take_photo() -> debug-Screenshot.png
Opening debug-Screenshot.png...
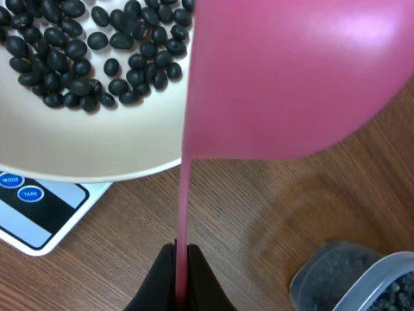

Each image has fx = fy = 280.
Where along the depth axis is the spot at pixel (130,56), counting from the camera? roughly 15.1 cm
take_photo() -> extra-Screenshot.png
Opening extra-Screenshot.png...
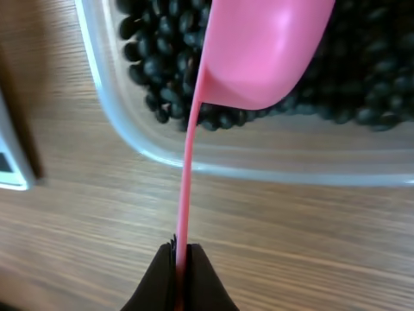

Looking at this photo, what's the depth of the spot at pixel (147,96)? roughly 13.3 cm
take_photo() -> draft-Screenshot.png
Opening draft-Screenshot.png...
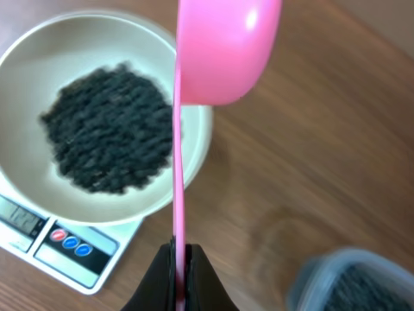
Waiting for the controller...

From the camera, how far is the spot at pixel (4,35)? roughly 28.9 cm
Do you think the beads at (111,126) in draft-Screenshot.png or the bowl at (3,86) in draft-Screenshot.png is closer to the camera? the bowl
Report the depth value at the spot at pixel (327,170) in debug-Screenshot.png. roughly 26.1 cm
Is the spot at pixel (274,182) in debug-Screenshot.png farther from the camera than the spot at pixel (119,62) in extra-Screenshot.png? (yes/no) yes
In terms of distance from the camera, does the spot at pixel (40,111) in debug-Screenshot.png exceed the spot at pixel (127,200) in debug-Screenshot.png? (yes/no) no
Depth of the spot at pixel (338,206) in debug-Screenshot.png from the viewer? roughly 27.3 cm
